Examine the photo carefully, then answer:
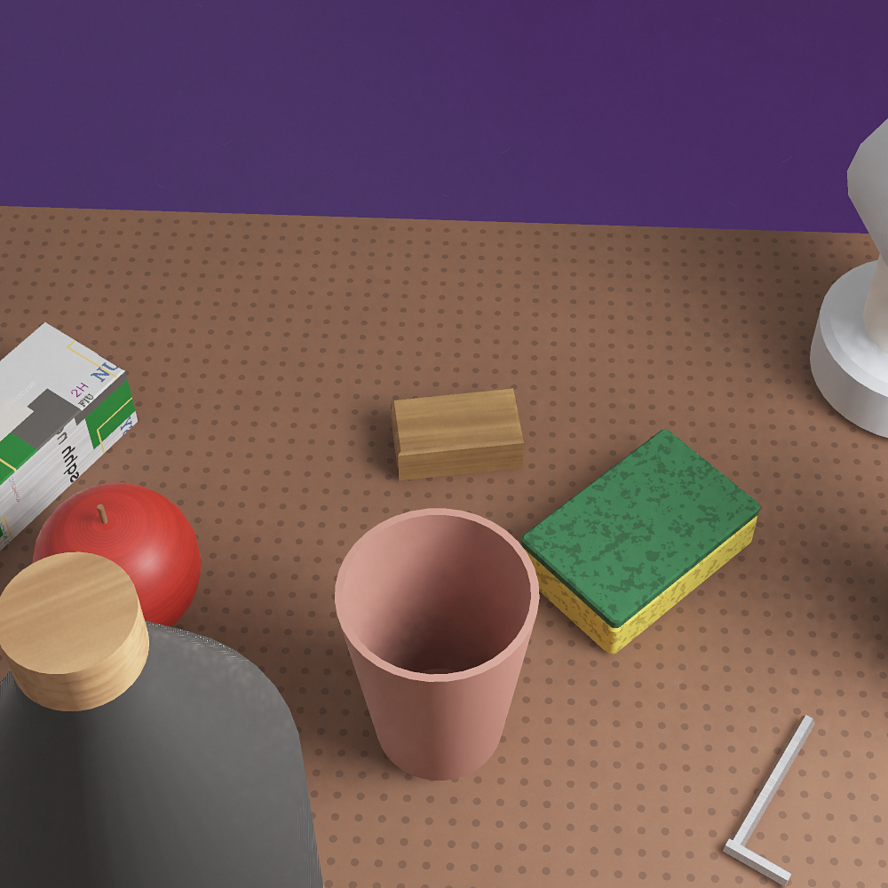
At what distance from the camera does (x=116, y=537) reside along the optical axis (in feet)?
2.177

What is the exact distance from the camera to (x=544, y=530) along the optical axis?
706 millimetres

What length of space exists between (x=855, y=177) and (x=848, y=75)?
1.666 m

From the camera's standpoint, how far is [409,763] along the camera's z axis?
0.657 m

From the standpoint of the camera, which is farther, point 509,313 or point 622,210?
point 622,210

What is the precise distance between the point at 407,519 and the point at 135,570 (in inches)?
4.60

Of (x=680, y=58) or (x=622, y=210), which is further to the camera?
(x=680, y=58)

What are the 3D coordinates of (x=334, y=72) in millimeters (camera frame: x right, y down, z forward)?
(-151, -513, 2309)

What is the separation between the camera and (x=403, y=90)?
228.6cm

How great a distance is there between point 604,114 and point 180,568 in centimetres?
168.5

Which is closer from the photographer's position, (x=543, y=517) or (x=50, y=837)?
(x=50, y=837)

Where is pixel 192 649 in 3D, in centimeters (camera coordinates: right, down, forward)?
(-6.0, 4.9, 39.6)

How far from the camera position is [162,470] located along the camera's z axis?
0.761 metres

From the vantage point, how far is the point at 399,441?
74.3 centimetres

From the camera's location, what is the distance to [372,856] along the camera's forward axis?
64.7 centimetres

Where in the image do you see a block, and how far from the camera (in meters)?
(456, 434), 0.745 meters

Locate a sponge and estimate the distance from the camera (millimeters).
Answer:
(639, 540), 702 millimeters

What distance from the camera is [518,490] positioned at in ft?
2.470

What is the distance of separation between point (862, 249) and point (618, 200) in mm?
1329
